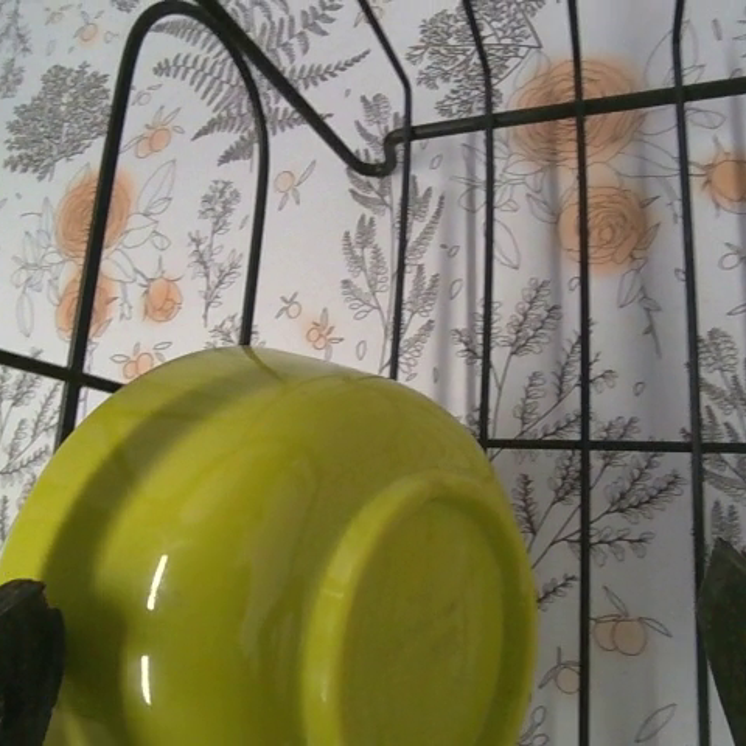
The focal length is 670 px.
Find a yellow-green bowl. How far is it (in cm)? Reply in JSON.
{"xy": [264, 535], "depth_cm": 9.2}
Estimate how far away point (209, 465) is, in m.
0.096
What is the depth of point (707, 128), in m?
0.201
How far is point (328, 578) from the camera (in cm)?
9.5
